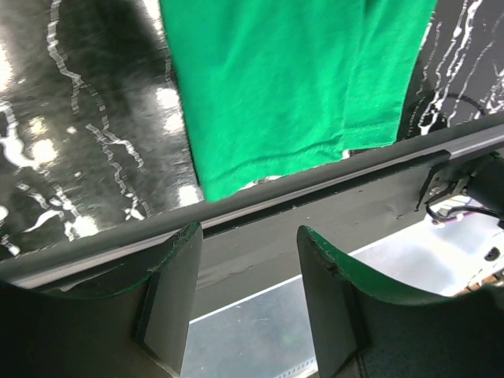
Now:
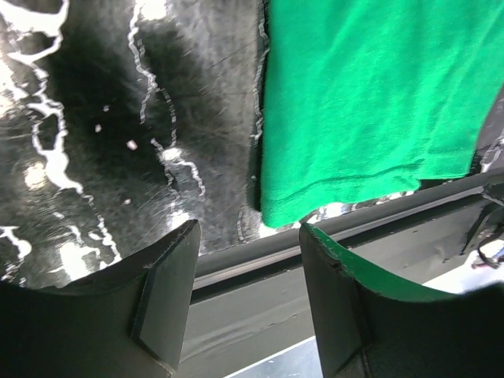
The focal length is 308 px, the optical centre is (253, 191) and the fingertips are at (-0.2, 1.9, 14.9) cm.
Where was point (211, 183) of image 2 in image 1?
[146, 157]
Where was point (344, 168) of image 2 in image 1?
[268, 149]
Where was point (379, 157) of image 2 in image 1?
[298, 138]
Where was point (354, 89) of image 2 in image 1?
[262, 86]
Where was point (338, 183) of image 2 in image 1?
[265, 162]
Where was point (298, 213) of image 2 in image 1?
[232, 188]
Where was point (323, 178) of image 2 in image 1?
[250, 158]
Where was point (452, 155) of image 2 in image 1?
[378, 127]
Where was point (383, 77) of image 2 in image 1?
[284, 74]
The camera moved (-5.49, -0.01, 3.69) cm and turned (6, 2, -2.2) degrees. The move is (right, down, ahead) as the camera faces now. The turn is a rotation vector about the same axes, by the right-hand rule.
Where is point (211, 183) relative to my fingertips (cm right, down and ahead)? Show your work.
Same point in image 1: (146, 157)
Lens distortion: small
Corrected for the turn = (146, 157) rotated by (-6, -2, 2.2) degrees = (135, 185)
Shift in x = 135 - 211 = -76 px
Pixels from centre = 135 - 253 = -118 px
Depth = (focal length * move right - pixels from centre * move ahead) / shift = (308 * (-5.49) - (-118) * 3.69) / (-76) = (-1690.92 - (-435.42)) / (-76) = -1255.5 / (-76) = 16.5 cm
Right of the camera = (x - centre x) * depth / focal length = (211 - 253) * 16.5 / 308 = -2.2 cm
Down from the camera = (y - centre y) * depth / focal length = (183 - 191) * 16.5 / 308 = -0.4 cm
Offset = (right, down, depth) - fingertips = (-2.2, -0.4, 16.5) - (-0.2, 1.9, 14.9) = (-2.0, -2.3, 1.6) cm
Is that point where the fingertips would close? no
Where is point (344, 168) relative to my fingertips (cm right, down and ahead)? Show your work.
Same point in image 1: (268, 149)
Lens distortion: small
Corrected for the turn = (268, 149) rotated by (-6, -2, 2.2) degrees = (258, 182)
Shift in x = 258 - 344 = -86 px
Pixels from centre = 258 - 253 = 5 px
Depth = (focal length * move right - pixels from centre * move ahead) / shift = (308 * (-5.49) - 5 * 3.69) / (-86) = (-1690.92 - 18.45) / (-86) = -1709.37 / (-86) = 19.9 cm
Right of the camera = (x - centre x) * depth / focal length = (344 - 253) * 19.9 / 308 = 5.9 cm
Down from the camera = (y - centre y) * depth / focal length = (168 - 191) * 19.9 / 308 = -1.5 cm
Offset = (right, down, depth) - fingertips = (5.9, -1.5, 19.9) - (-0.2, 1.9, 14.9) = (6.1, -3.4, 5.0) cm
Is that point where the fingertips would close? no
